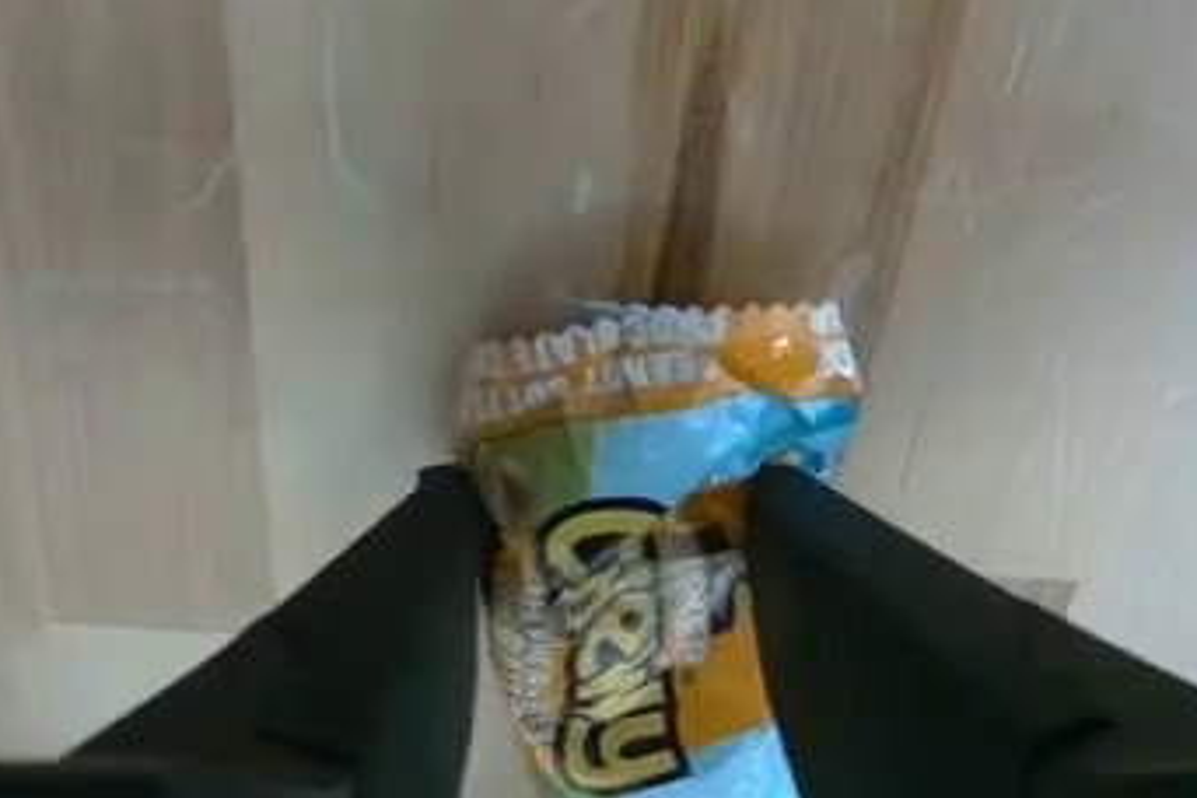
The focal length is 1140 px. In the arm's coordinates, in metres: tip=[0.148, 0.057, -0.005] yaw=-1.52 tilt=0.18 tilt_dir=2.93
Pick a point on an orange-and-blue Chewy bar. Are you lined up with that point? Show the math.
Orange-and-blue Chewy bar: at (645, 614)
Spot straight below the gripper: (641, 530)
Offset right in the image ≈ 0.000 m
Offset up in the image ≈ 0.000 m
Image right, in the arm's axes = (cos(yaw), sin(yaw)) = (cos(-1.52), sin(-1.52)) = (0.051, -0.999)
Image up, in the arm's axes = (-sin(yaw), cos(yaw)) = (0.999, 0.051)
Move = offset right · image right + offset up · image up = 0.000 · (0.051, -0.999) + 0.000 · (0.999, 0.051) = (0.000, 0.000) m
Target = tip + move = (0.148, 0.057) + (0.000, 0.000) = (0.148, 0.057) m
Length of the move = √(0.000² + 0.000²) = 0.000 m
Lined up (within 0.02 m)? 0.000 < 0.02, so yes
